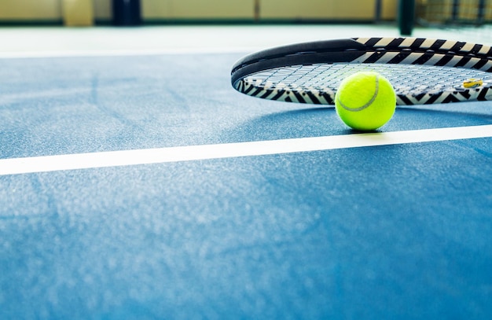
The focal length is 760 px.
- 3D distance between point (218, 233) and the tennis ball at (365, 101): 0.29 m.
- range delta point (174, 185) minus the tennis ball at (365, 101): -0.12 m.
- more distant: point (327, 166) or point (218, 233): Point (327, 166).
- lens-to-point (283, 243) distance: 0.61 m.
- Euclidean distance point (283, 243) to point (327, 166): 0.16 m.
